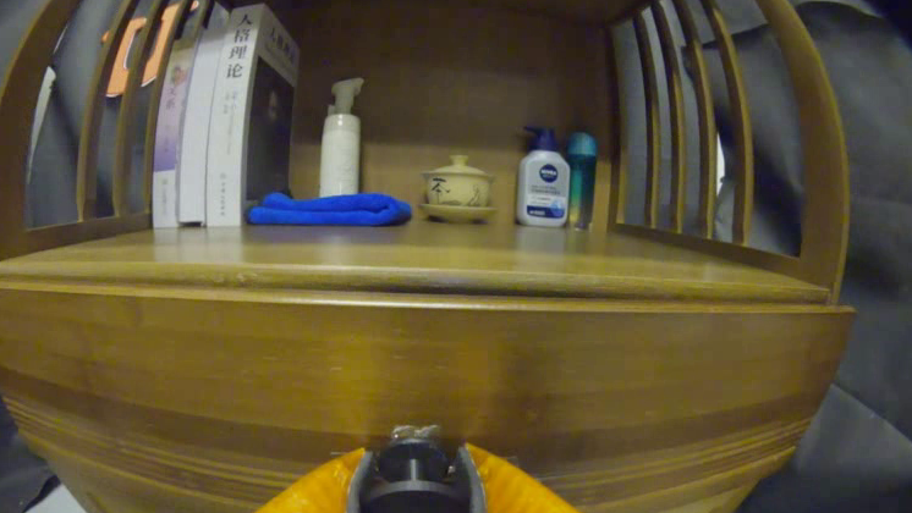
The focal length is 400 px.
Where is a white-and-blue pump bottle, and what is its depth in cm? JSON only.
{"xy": [543, 178], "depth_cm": 42.9}
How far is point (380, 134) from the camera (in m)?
0.447
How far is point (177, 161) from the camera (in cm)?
30.2
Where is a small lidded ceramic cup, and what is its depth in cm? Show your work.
Pixel: (457, 188)
Endpoints: (424, 189), (492, 189)
Apparent span = 492 − 424 = 68 px
True span ≈ 7.2 cm
Depth = focal length × true span ÷ apparent span = 400 × 7.2 ÷ 68 = 42.4 cm
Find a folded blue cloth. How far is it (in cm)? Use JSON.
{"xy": [331, 209], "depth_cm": 33.5}
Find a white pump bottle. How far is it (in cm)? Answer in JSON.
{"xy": [340, 142], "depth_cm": 40.6}
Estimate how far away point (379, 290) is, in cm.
14.9
